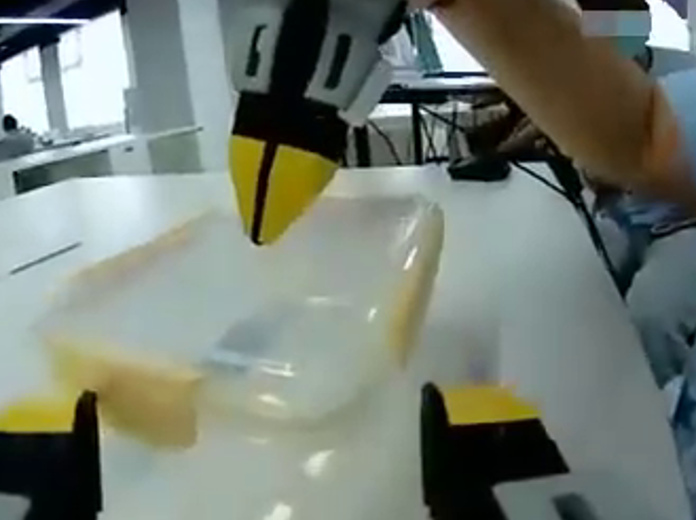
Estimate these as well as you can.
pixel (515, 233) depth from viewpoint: 413 mm
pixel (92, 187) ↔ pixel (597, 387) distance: 1030 mm
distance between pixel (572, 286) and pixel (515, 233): 121 mm
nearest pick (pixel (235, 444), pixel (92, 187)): pixel (235, 444)
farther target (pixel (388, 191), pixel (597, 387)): pixel (388, 191)
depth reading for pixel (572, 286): 300 mm
